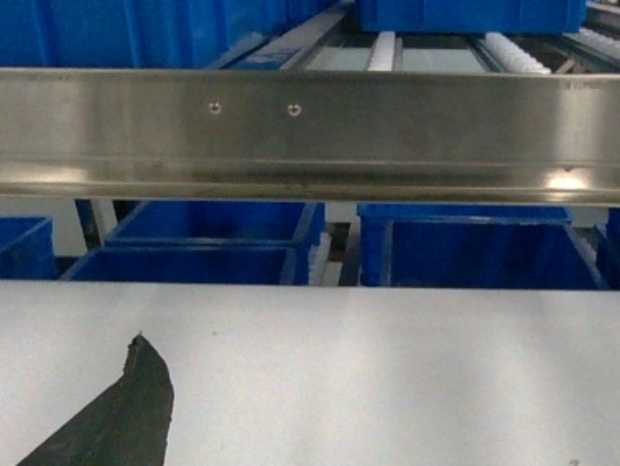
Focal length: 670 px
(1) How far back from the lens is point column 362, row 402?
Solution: The camera is 45.4 cm from point column 362, row 402.
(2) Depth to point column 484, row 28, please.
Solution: That's 93.4 cm.
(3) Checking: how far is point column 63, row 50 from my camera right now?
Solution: It's roughly 50.6 cm from the lens.
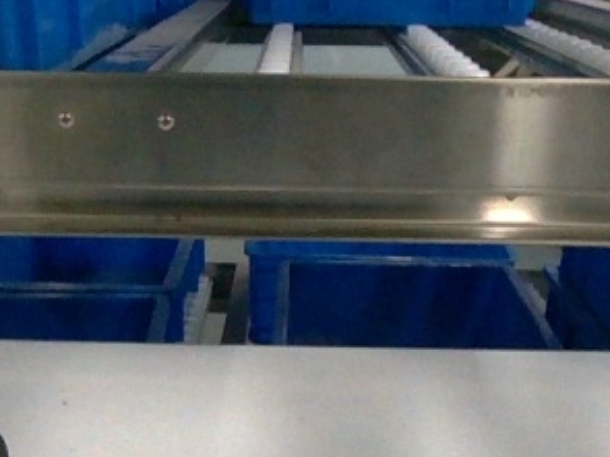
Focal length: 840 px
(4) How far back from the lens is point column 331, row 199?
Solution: The camera is 50.9 cm from point column 331, row 199.
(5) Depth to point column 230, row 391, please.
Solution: That's 51.9 cm.
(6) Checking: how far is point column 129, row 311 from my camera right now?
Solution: It's roughly 111.9 cm from the lens.
